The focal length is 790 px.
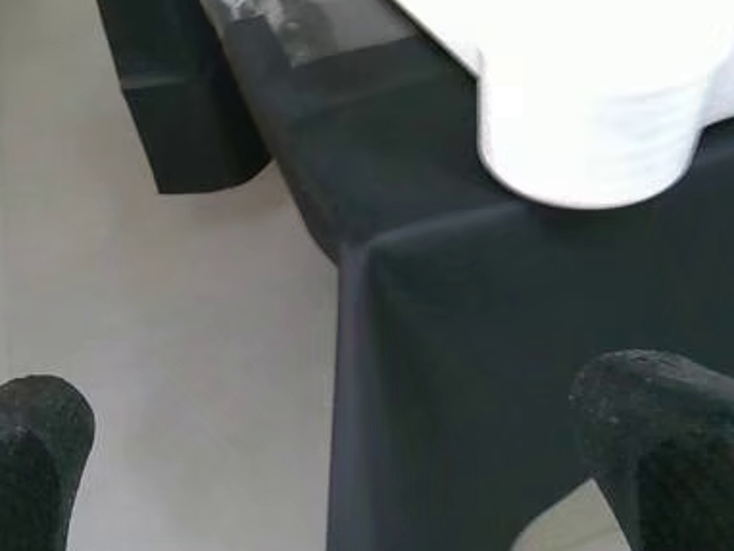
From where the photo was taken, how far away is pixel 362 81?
0.317 m

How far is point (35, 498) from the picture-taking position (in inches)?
2.96

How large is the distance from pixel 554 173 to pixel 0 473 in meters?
0.189

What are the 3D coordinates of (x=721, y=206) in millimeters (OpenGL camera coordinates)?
(117, 23, -273)

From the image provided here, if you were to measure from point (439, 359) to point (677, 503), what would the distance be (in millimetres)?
195

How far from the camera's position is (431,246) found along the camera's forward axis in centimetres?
25.3

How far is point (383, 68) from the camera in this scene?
0.323 metres

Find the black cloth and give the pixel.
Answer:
[489,398]

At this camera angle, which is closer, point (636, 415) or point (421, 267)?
point (636, 415)

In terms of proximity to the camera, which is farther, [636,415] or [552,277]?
[552,277]

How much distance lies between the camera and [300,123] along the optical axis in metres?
0.299

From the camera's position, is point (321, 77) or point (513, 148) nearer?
point (513, 148)

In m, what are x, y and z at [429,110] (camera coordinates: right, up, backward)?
(0.022, 0.061, -0.295)

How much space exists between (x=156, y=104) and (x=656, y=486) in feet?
3.516

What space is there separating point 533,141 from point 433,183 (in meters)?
0.046

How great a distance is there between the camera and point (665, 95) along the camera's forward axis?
213 mm

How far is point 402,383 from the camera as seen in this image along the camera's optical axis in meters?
0.275

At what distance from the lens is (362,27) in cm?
35.1
